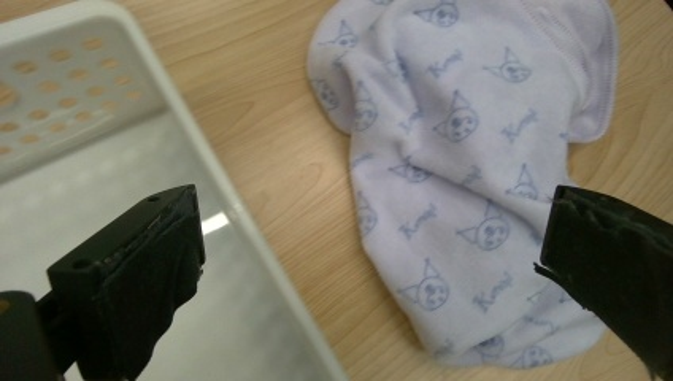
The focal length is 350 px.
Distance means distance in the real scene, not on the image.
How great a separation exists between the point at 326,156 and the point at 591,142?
22.4 cm

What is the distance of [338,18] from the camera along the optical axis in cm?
25.4

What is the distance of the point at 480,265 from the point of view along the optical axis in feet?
0.67

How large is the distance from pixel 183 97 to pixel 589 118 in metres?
0.30

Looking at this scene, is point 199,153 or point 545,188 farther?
point 545,188

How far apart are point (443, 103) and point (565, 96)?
7.5cm

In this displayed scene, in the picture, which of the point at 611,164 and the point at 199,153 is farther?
the point at 611,164

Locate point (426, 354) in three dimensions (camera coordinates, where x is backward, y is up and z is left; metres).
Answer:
(-0.224, -0.107, -0.059)

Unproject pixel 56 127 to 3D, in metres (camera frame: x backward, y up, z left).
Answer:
(-0.196, 0.036, 0.161)

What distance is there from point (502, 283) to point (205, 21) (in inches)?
10.54

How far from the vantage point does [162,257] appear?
72 millimetres

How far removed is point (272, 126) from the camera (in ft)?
0.79

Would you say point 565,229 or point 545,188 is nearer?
point 565,229

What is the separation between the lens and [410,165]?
228mm

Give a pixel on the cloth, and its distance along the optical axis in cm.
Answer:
[469, 159], 19.8 cm

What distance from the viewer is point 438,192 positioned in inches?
8.47

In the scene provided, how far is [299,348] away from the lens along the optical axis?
211 millimetres

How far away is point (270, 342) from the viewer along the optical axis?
0.688 ft
